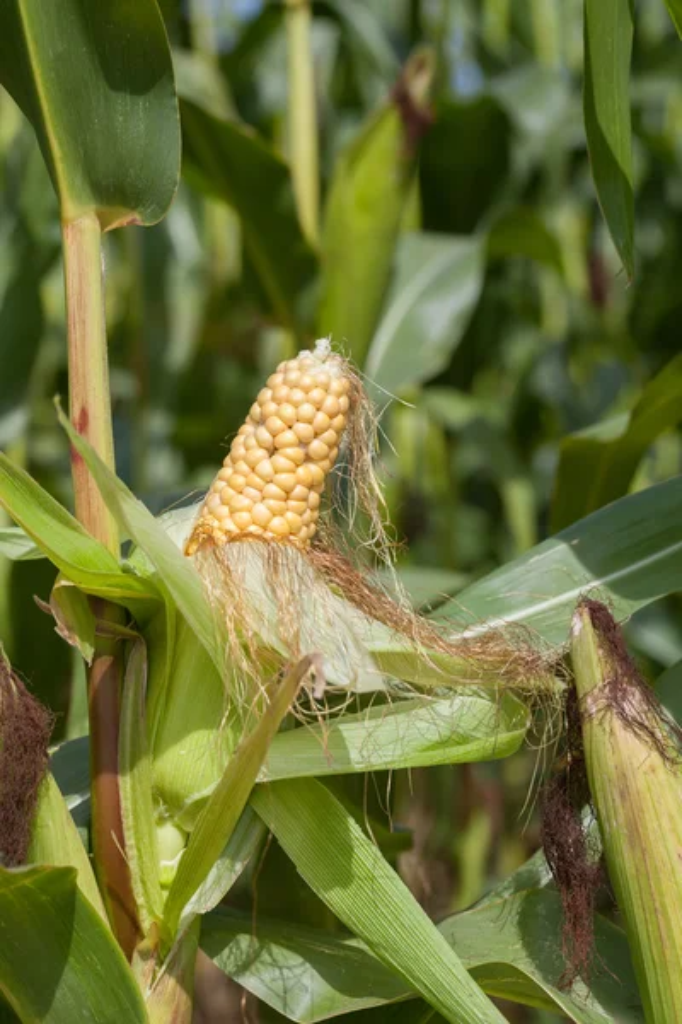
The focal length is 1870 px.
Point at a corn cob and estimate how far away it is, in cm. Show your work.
Position in the image: (280, 454)
Edge pixels: (191, 553), (335, 355)
Size in the image = sqrt((335 - 191)**2 + (553 - 355)**2) = 245 px
Physical size ~ 9.3 cm
Distance from the camera = focal length * physical size / size in the image = 1870 * 9.3 / 245 = 71.0 cm
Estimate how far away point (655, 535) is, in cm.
81.0
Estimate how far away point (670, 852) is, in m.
0.655
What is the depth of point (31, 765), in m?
0.668
